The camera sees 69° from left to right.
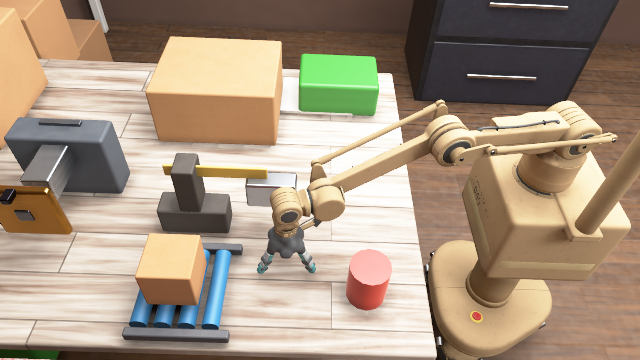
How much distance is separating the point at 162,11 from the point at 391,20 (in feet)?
5.743

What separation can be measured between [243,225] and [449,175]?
60.76 inches

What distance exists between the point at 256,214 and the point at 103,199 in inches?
19.24

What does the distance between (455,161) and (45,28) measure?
185.6cm

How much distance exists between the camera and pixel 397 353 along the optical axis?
1.177m

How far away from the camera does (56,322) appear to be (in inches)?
47.07

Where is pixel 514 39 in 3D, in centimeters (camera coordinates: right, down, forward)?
(114.3, -82.6, 274.8)

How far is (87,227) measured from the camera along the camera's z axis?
4.602ft

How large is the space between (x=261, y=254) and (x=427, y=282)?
1060mm

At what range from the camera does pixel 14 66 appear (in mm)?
1656

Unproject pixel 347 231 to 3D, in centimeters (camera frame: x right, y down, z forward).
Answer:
(8.4, 15.8, 143.1)

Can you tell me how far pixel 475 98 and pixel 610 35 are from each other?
1524 millimetres

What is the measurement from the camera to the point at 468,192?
5.277ft

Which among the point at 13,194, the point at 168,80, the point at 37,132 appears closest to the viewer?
the point at 13,194

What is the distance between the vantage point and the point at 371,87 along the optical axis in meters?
1.716

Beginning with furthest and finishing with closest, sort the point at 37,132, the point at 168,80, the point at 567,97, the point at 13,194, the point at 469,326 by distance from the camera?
1. the point at 567,97
2. the point at 469,326
3. the point at 168,80
4. the point at 37,132
5. the point at 13,194

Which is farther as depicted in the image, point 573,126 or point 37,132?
point 37,132

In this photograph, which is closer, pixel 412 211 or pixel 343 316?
pixel 343 316

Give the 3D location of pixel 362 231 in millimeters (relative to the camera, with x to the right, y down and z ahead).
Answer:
(130, 158, 1434)

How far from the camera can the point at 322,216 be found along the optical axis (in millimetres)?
1155

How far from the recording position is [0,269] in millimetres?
1294

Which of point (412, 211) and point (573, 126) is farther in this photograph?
point (412, 211)

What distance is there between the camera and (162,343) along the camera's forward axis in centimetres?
116.9
